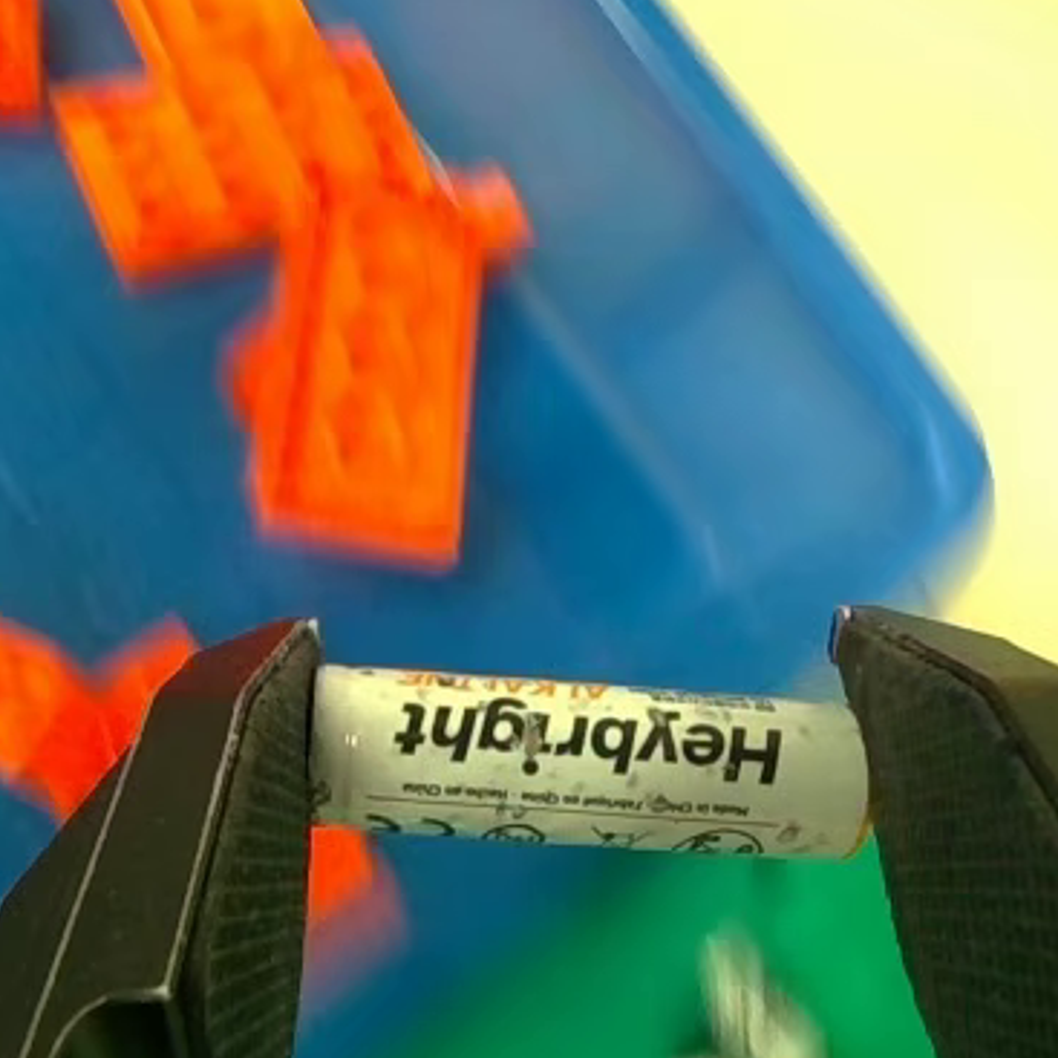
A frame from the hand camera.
Question: What's the battery at (583, 768)'s width? Report lengths in cm. Use a full sentence.
Answer: The battery at (583, 768) measures 1.3cm across.

Question: Please, the length of the battery at (583, 768)? Report lengths in cm. Use a full sentence.
Answer: At its longest, the battery at (583, 768) measures roughly 4.6cm.

Question: Estimate the camera's range to the battery at (583, 768). Report lengths in cm. Use a full sentence.
Answer: The battery at (583, 768) lies at roughly 9.4cm from the camera.

